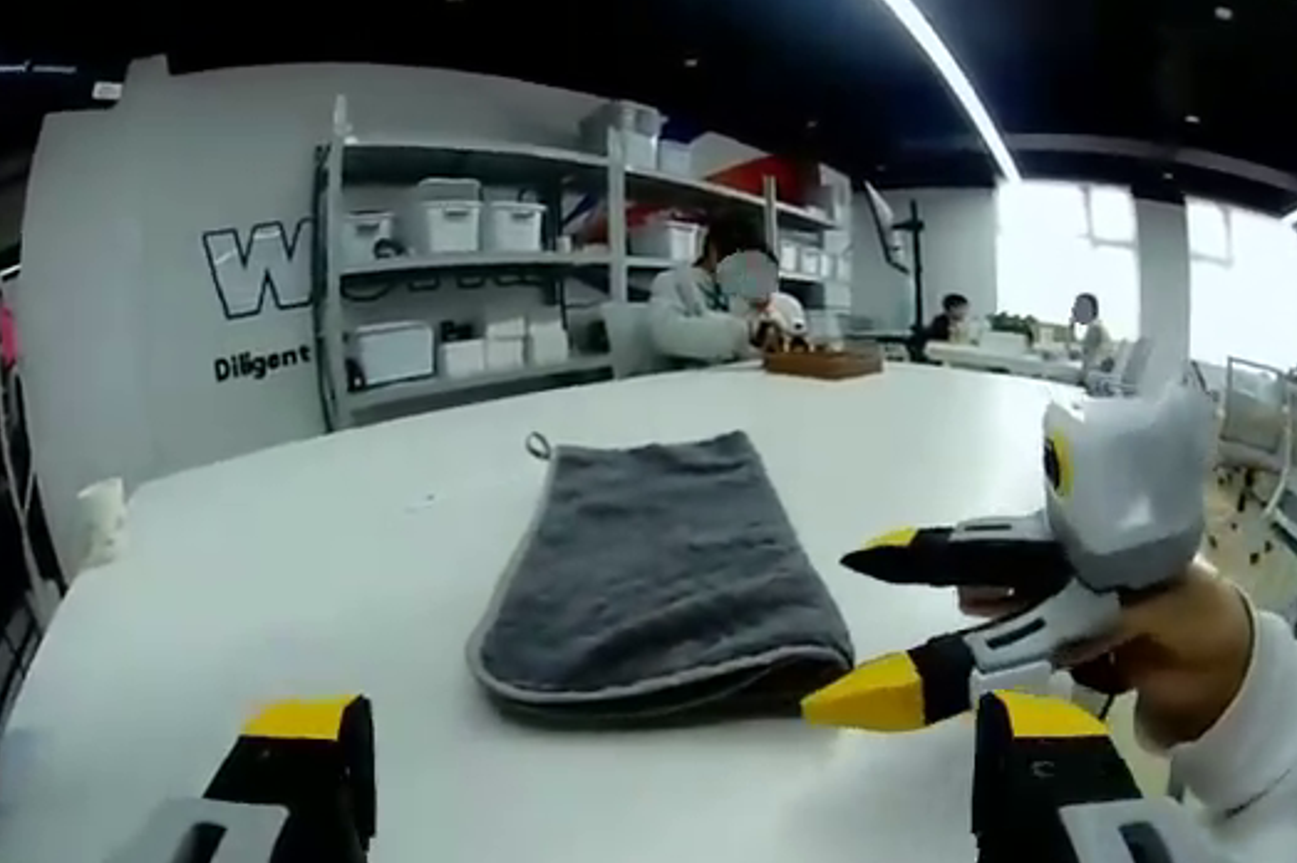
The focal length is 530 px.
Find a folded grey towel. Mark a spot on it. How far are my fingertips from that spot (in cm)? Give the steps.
Where the fingertips would meet: pixel (656, 675), depth ≈ 12.4 cm
Folded grey towel: pixel (658, 584), depth ≈ 31.2 cm
Ahead = object depth - fingertip depth = 31.2 - 12.4 = 18.8 cm
Right of the fingertips ≈ -0.3 cm
Down from the fingertips ≈ 1.7 cm
Distance = sqrt(ahead^2 + right^2 + down^2) = sqrt(18.8^2 + (-0.3)^2 + 1.7^2) = 18.9 cm
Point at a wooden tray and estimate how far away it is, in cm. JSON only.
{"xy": [824, 360], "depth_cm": 142.3}
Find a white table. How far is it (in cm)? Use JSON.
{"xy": [360, 596], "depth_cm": 34.0}
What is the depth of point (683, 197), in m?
3.327
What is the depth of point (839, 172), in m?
4.980
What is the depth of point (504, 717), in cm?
23.3
